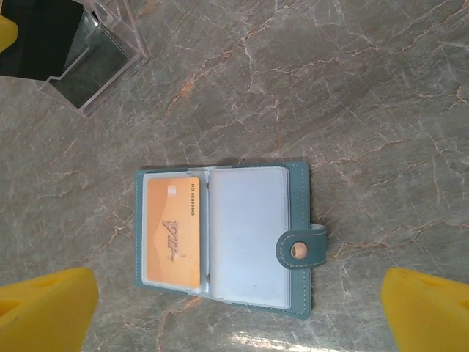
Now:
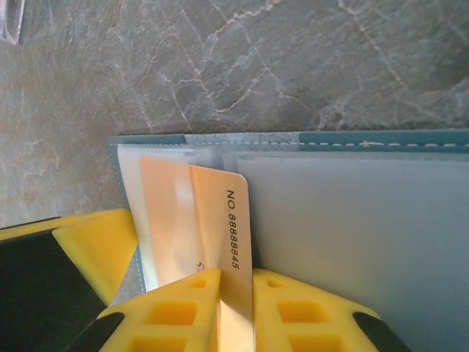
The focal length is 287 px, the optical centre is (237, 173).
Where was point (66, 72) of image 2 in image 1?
[119, 134]
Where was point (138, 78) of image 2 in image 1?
[167, 142]
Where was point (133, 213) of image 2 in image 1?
[146, 205]
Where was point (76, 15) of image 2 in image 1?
[139, 111]
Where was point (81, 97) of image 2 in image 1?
[126, 147]
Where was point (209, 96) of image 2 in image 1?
[200, 151]
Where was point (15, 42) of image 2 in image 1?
[84, 115]
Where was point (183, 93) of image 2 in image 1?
[189, 149]
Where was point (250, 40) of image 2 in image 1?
[219, 134]
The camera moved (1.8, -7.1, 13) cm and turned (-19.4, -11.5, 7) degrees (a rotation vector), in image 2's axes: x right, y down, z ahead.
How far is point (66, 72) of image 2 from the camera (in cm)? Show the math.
Match in image 1: (119, 134)
Lens distortion: small
With the camera's turn undone = (119, 134) rotated by (19.4, 11.5, -7) degrees = (164, 45)
Parallax in x = 164 - 66 = 98 px
Pixels from centre = 164 - 237 = -73 px
Depth = (focal length * move right - pixels from centre * move ahead) / parallax = (287 * 1.8 - (-73) * 13) / 98 = (516.6 - (-949)) / 98 = 1465.6 / 98 = 15.0 cm
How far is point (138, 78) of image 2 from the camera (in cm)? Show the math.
Match in image 1: (167, 142)
Lens distortion: small
With the camera's turn undone = (167, 142) rotated by (19.4, 11.5, -7) degrees = (213, 45)
Parallax in x = 213 - 138 = 75 px
Pixels from centre = 213 - 237 = -24 px
Depth = (focal length * move right - pixels from centre * move ahead) / parallax = (287 * 1.8 - (-24) * 13) / 75 = (516.6 - (-312)) / 75 = 828.6 / 75 = 11.0 cm
